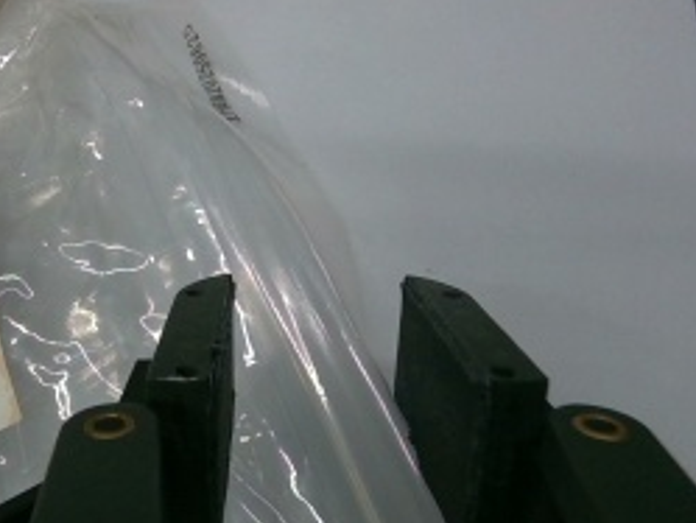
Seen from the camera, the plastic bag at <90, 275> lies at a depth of 14 centimeters.
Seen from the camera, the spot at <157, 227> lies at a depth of 14 centimeters.
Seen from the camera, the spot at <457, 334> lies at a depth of 8 centimeters.
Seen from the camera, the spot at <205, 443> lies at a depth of 7 centimeters.
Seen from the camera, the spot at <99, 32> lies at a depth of 19 centimeters.
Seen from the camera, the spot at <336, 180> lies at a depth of 15 centimeters.
